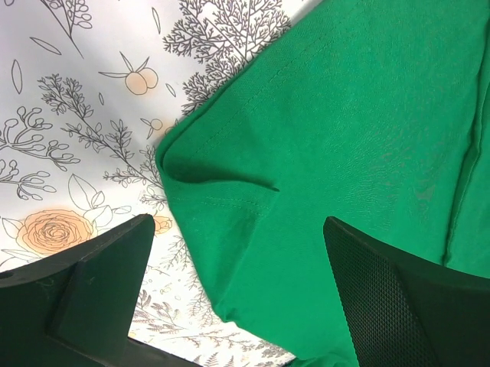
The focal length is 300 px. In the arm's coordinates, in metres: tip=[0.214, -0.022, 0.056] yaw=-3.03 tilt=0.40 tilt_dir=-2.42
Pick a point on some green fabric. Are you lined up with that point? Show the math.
Green fabric: pixel (353, 121)
Going straight down, the gripper lands at: (215, 179)
Offset right in the picture ≈ 0.092 m
Offset up in the picture ≈ 0.022 m
Picture right, in the arm's axes = (cos(yaw), sin(yaw)) = (cos(-3.03), sin(-3.03)) = (-0.994, -0.111)
Picture up, in the arm's axes = (-sin(yaw), cos(yaw)) = (0.111, -0.994)
Move = offset right × picture right + offset up × picture up = 0.092 × (-0.994, -0.111) + 0.022 × (0.111, -0.994) = (-0.089, -0.032) m
Goal = tip + move = (0.214, -0.022) + (-0.089, -0.032) = (0.125, -0.054) m
Length of the move = √((-0.089)² + (-0.032)²) = 0.095 m
Lined up (within 0.02 m)? 0.095 ≥ 0.02, so no
